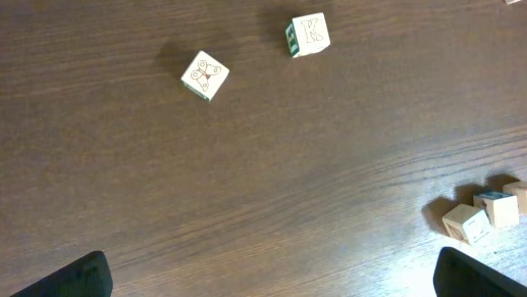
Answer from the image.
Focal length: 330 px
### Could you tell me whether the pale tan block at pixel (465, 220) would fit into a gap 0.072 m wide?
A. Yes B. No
A.

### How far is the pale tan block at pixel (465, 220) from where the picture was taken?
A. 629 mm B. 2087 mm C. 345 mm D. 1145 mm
C.

